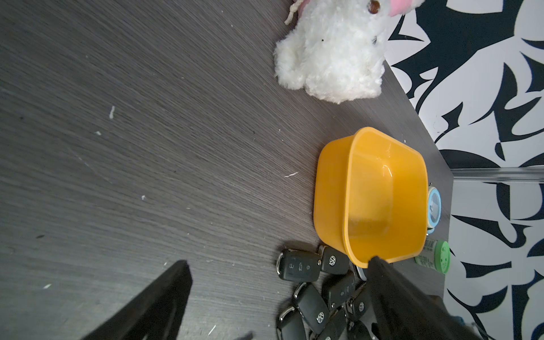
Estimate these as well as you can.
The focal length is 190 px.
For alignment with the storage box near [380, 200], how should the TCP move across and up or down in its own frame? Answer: 19.9 cm right; 13.4 cm down
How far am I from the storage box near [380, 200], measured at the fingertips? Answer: 33.6 cm
